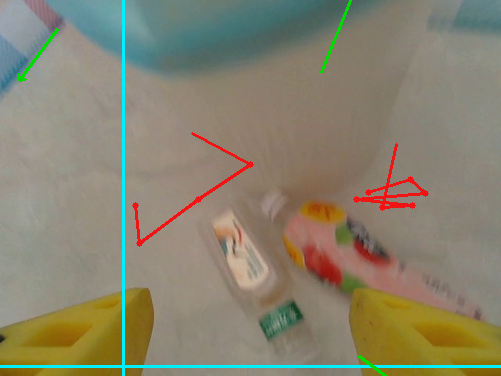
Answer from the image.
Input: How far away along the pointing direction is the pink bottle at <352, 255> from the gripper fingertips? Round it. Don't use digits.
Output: fourteen centimetres
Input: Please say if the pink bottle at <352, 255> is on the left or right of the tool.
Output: right
